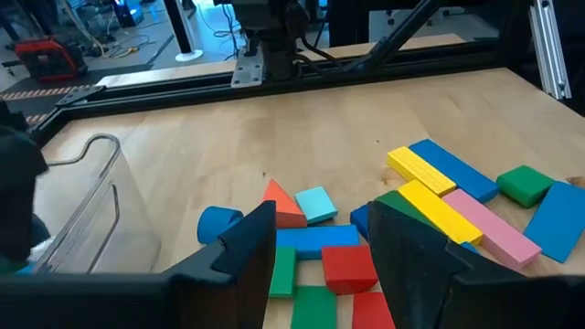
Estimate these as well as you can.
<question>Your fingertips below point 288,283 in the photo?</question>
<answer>No.</answer>
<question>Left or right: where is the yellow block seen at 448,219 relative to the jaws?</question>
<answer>Right.</answer>
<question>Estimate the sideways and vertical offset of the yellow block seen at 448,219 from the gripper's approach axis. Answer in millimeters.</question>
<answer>Right by 115 millimeters / down by 67 millimeters.</answer>
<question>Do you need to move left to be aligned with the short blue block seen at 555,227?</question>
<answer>No.</answer>
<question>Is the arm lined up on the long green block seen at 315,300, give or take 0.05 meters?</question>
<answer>No.</answer>
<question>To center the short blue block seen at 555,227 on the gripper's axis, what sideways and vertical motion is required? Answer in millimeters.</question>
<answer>Right by 192 millimeters / down by 66 millimeters.</answer>
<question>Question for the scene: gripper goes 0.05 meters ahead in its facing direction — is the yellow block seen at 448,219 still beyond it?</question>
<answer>Yes.</answer>
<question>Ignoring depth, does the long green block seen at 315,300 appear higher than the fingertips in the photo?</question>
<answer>No.</answer>
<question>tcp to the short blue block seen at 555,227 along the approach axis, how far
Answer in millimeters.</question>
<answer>103 millimeters.</answer>
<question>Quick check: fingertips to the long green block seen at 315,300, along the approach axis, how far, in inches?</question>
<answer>2.7 inches.</answer>
